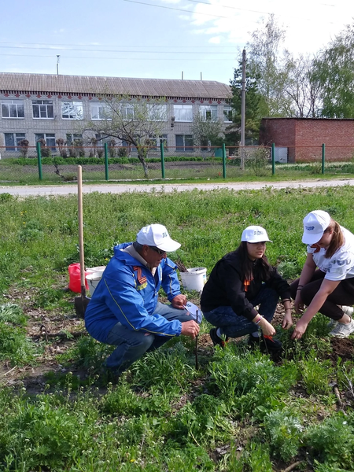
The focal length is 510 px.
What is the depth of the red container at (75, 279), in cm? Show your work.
Edge pixels: (74, 262), (75, 292)
Actual size ≈ 38.0 cm
Size in pixels = √((75 - 74)² + (292 - 262)²) = 30 px
Depth = focal length × actual size / size in pixels = 510 × 38.0 / 30 = 646.0 cm
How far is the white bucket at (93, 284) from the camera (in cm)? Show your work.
Edge pixels: (102, 271), (89, 295)
Actual size ≈ 32.4 cm
Size in pixels = √((102 - 89)² + (295 - 271)²) = 27 px
Depth = focal length × actual size / size in pixels = 510 × 32.4 / 27 = 612.0 cm
